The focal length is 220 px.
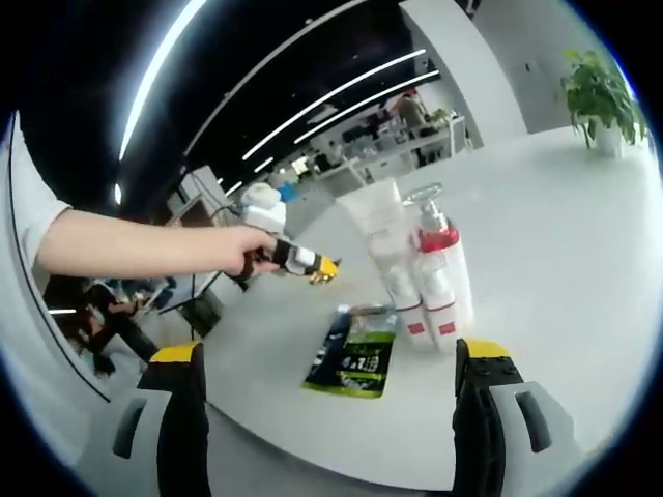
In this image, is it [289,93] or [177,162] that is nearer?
[177,162]

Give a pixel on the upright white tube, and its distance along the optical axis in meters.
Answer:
(381, 249), 0.212 meters

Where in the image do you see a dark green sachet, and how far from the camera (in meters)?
(358, 352), 0.262 meters

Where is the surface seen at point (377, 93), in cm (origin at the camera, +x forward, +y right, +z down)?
(368.6, 102.5, -325.3)

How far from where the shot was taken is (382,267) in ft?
0.716

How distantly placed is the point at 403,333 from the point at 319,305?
7.89 inches

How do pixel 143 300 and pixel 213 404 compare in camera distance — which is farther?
pixel 143 300

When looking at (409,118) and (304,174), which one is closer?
(409,118)

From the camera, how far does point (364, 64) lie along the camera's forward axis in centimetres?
294.7

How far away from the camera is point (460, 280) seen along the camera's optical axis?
0.574ft

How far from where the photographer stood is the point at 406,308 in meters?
0.185

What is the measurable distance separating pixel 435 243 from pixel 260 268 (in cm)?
25.5

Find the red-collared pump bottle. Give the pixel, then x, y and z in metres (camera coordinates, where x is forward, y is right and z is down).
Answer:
(437, 271), at (0.154, 0.084, 0.018)

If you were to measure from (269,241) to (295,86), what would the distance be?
396.7 cm

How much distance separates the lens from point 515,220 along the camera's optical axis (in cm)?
29.7

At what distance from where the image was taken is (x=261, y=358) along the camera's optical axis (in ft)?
1.155

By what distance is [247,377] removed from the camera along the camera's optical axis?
0.321 m

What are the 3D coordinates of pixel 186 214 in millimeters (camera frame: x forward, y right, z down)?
(702, -537, -128)

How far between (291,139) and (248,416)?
5347mm

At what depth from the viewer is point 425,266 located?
162 mm
